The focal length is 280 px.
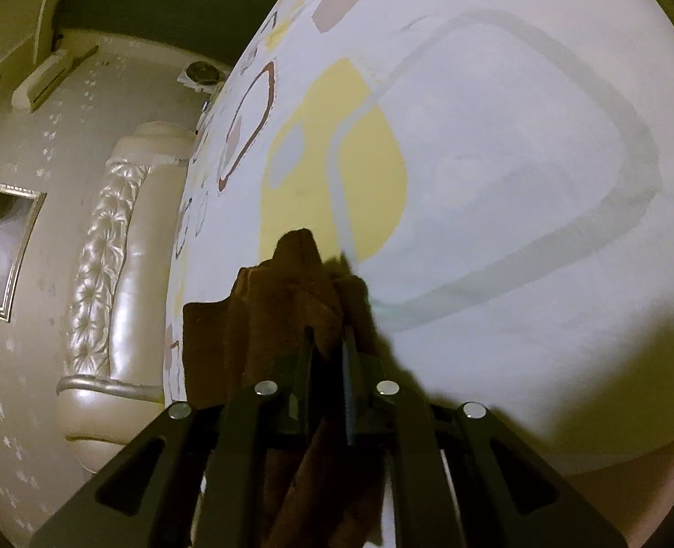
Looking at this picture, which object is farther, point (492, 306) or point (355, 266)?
point (355, 266)

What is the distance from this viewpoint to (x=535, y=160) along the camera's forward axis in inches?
3.13

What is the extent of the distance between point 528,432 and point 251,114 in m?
0.554

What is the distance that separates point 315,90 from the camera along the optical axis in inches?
9.43

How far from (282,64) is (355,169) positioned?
1.159 feet

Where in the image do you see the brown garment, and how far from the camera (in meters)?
[292,288], 0.144 meters

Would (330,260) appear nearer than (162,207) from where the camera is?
Yes

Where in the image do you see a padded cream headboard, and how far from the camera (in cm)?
[110, 252], 107.0 cm

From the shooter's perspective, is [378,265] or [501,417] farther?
[378,265]

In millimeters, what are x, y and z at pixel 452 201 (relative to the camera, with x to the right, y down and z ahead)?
(50, -31, 111)

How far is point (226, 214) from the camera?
430 millimetres

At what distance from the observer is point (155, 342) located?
1.010 metres

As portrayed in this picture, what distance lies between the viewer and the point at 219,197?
0.508 metres

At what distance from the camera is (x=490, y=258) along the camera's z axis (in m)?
0.094

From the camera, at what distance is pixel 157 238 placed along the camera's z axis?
46.88 inches

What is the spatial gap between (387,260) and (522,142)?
0.278 feet

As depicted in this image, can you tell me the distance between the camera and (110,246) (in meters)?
1.082

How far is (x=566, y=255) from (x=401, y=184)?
0.291ft

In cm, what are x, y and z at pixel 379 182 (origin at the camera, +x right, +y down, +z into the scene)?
(2.4, -5.1, 15.0)
